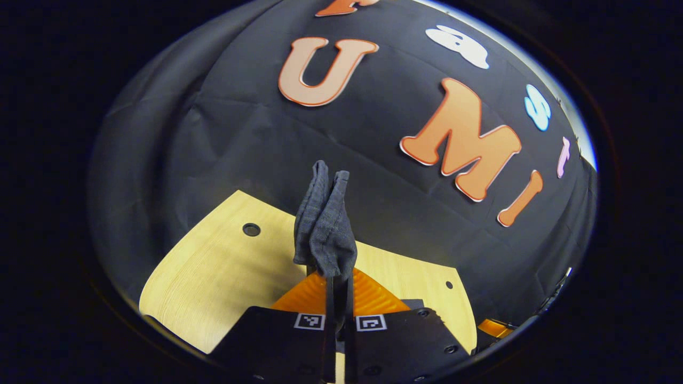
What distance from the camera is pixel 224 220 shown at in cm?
44.8

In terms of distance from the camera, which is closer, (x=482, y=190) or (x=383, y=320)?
(x=383, y=320)

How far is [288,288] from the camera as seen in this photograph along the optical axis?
35.7cm

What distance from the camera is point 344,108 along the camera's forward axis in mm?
428

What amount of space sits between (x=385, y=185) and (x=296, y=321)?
1.681ft

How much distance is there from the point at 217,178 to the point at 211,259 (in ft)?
1.393

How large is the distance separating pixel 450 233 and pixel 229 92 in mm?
1070

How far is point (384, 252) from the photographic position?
679mm

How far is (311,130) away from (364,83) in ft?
0.744

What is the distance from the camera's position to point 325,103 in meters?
0.422

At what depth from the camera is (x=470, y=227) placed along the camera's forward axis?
1.821 ft

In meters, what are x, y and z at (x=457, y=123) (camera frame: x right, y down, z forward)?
(0.355, -0.252, 0.382)

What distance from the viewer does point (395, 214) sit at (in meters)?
0.592

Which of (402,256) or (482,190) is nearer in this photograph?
(482,190)

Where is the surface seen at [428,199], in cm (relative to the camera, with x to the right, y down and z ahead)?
(30.6, 1.0, 54.0)

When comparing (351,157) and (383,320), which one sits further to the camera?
(351,157)

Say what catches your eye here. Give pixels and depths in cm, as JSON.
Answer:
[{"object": "bunched cuffs", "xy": [324, 224], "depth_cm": 14.2}, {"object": "table", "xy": [213, 277], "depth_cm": 27.5}]

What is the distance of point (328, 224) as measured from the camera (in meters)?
0.143
